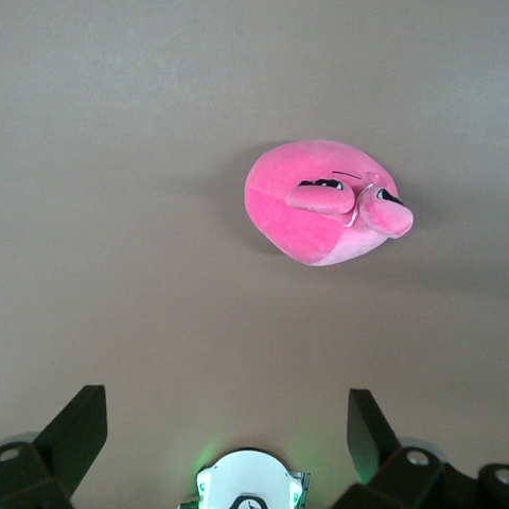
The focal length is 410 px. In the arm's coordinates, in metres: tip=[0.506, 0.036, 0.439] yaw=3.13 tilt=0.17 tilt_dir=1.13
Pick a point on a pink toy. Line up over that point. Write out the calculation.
Pink toy: at (319, 196)
Going straight down, the gripper lands at: (266, 232)
Gap right in the image ≈ 0.055 m
Gap up in the image ≈ 0.065 m
Image right, in the arm's axes = (cos(yaw), sin(yaw)) = (cos(3.13), sin(3.13)) = (-1.000, 0.012)
Image up, in the arm's axes = (-sin(yaw), cos(yaw)) = (-0.012, -1.000)
Move = gap right × image right + gap up × image up = 0.055 × (-1.000, 0.012) + 0.065 × (-0.012, -1.000) = (-0.056, -0.064) m
Target = tip + move = (0.506, 0.036) + (-0.056, -0.064) = (0.450, -0.028) m
Length of the move = √((-0.056)² + (-0.064)²) = 0.085 m
Lined up before moving (within 0.02 m)? 0.085 ≥ 0.02, so no
